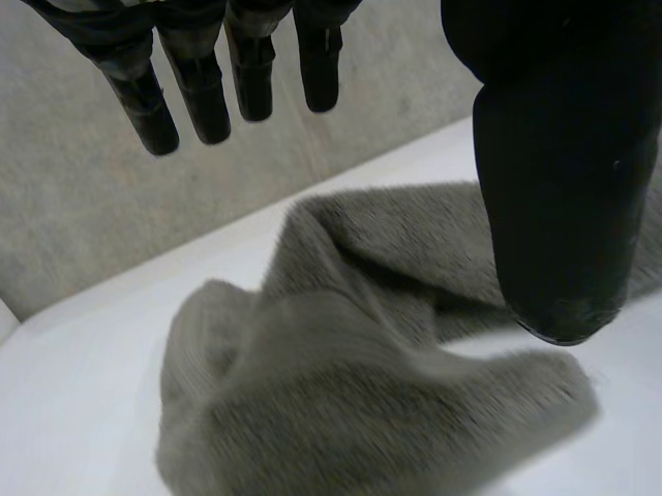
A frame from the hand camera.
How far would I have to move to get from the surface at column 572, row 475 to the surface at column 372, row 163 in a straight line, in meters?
0.658
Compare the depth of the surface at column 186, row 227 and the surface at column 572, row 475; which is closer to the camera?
surface at column 572, row 475
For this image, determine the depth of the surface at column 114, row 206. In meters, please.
0.677
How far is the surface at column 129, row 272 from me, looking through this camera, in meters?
0.691
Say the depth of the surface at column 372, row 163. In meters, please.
0.766
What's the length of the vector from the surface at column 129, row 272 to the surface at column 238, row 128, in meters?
0.310
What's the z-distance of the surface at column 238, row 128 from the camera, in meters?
0.706
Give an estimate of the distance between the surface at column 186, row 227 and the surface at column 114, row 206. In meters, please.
0.120
